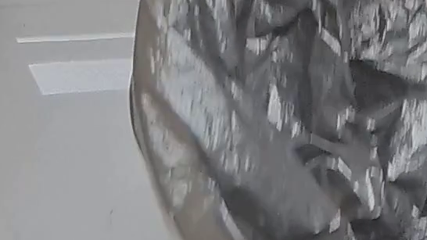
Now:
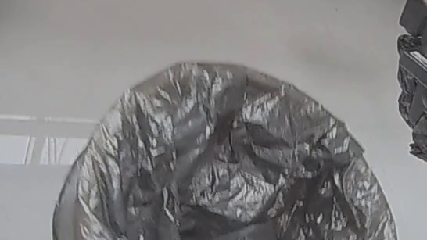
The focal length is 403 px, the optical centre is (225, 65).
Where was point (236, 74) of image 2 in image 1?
out of view
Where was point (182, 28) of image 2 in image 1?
out of view
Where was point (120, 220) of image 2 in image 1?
[232, 58]
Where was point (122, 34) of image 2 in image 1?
out of view
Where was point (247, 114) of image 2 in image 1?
out of view
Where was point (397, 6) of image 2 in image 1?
out of view
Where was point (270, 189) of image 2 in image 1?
out of view
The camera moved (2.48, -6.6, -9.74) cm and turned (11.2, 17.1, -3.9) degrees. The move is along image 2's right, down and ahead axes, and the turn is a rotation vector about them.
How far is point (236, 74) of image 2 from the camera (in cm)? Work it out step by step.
In image 1: out of view, so can't triangulate
Estimated depth ≈ 29.8 cm
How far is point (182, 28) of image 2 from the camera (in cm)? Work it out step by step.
In image 1: out of view, so can't triangulate
Estimated depth ≈ 65.4 cm
